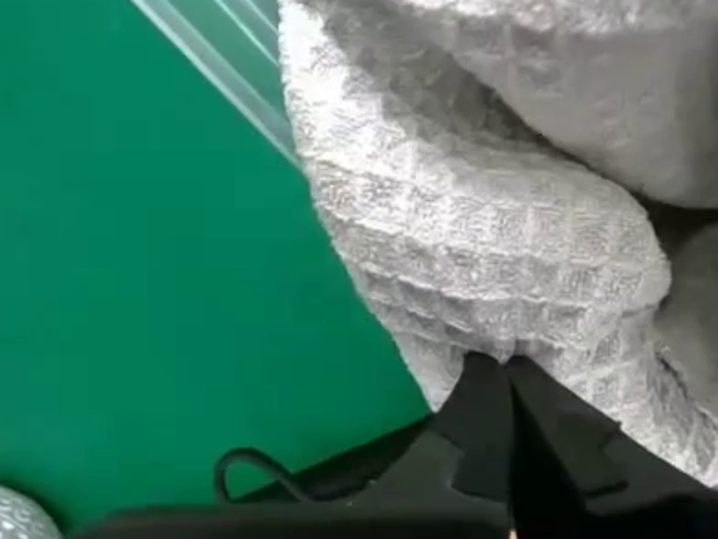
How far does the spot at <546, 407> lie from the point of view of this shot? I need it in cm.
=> Looks like 7.9 cm.
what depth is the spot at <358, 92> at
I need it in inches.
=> Around 3.8 in.
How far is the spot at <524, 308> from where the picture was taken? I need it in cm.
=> Its depth is about 9.8 cm.
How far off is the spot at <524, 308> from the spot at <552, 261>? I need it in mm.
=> Roughly 9 mm in a straight line.
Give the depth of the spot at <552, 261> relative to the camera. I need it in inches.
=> It's roughly 3.8 in from the lens.
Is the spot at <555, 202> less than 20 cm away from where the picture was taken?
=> Yes
